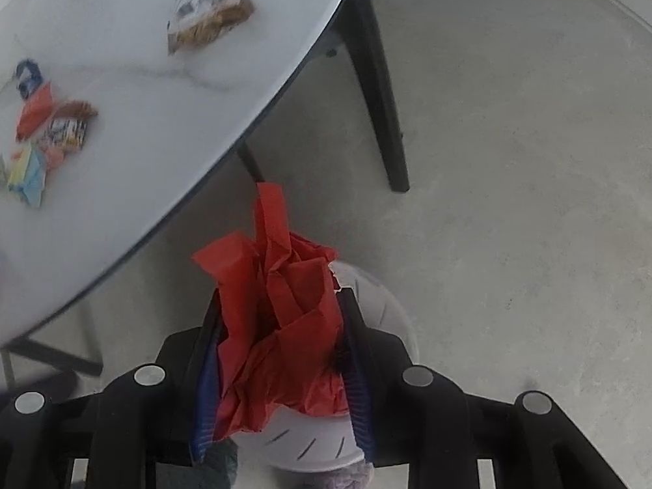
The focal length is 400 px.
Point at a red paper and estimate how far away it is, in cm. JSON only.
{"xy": [279, 302], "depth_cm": 10.7}
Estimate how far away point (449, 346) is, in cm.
84.9
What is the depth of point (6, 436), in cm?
5.0
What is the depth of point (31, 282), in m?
0.311
